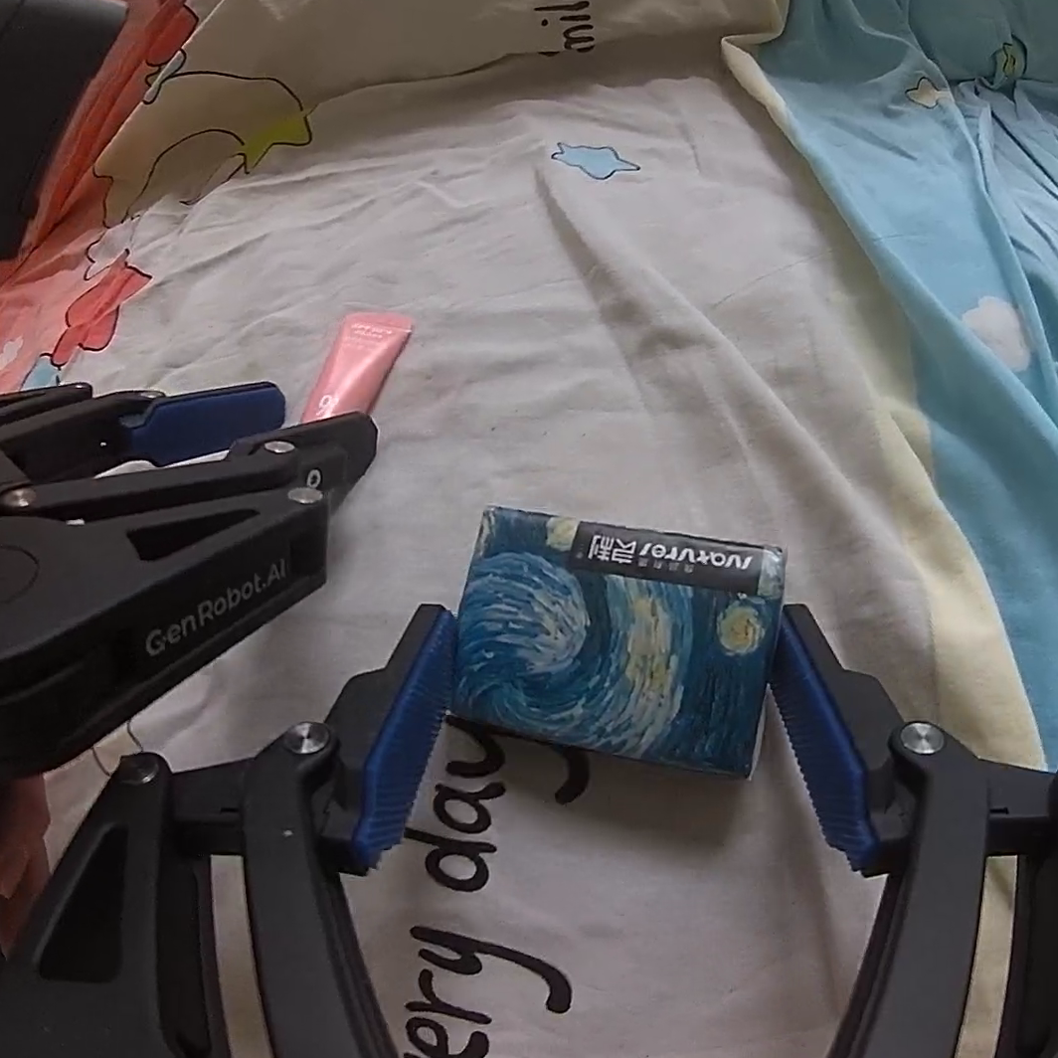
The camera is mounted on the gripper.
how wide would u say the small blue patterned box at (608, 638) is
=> 0.043 m
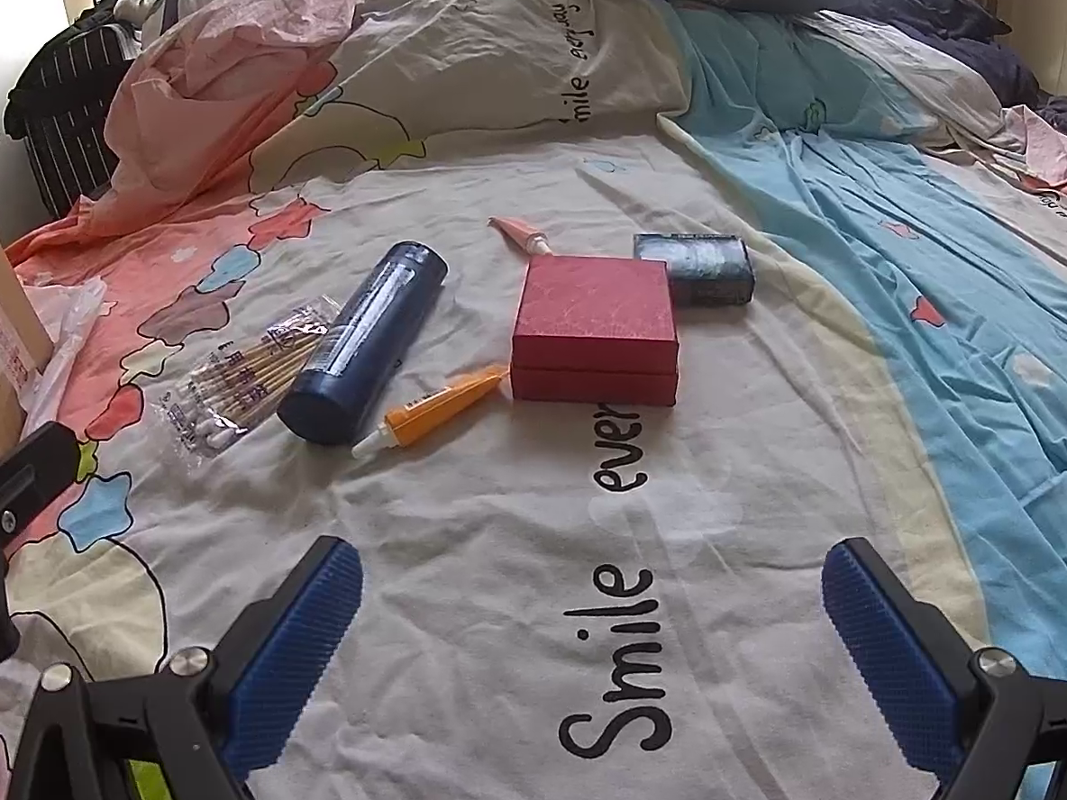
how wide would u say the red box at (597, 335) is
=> 0.066 m
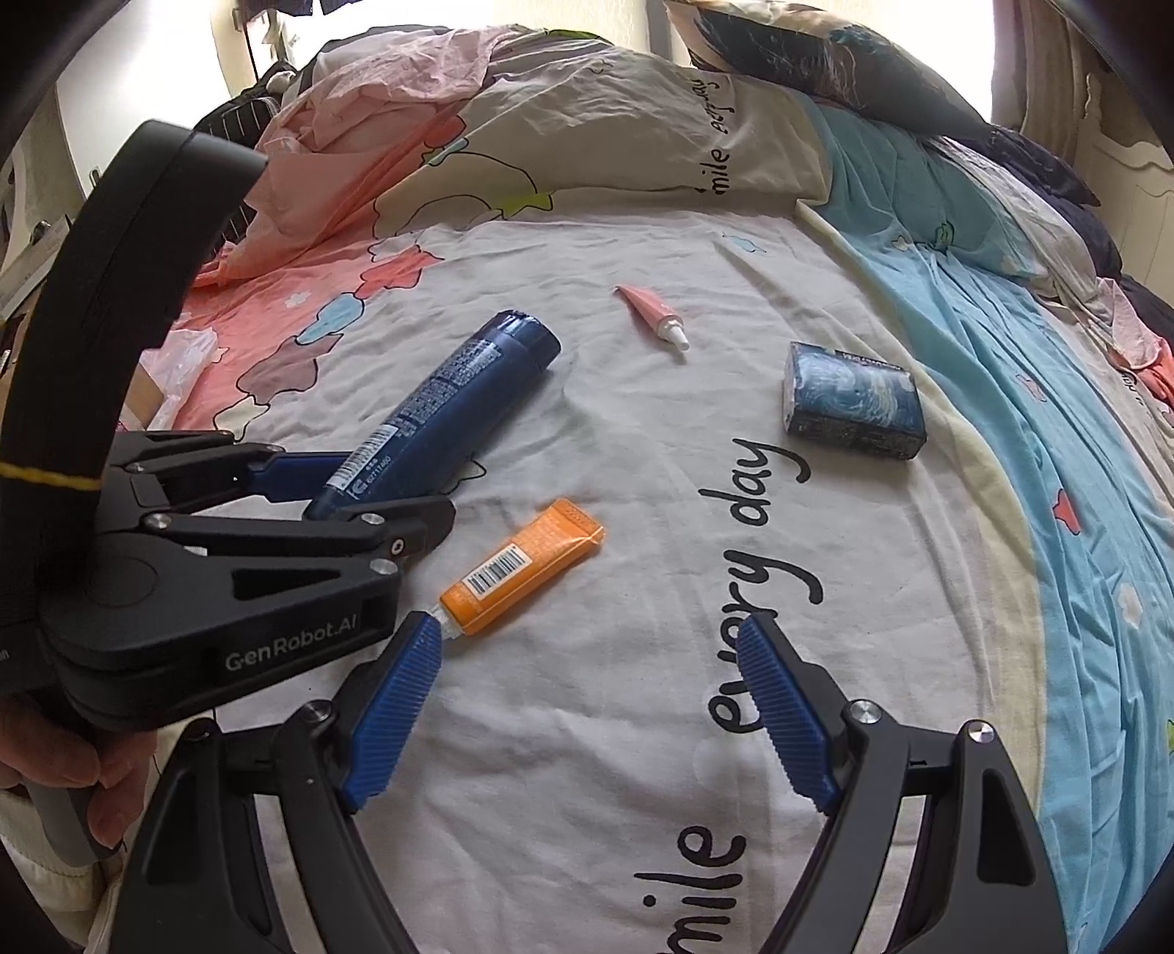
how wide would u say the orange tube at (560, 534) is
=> 0.018 m
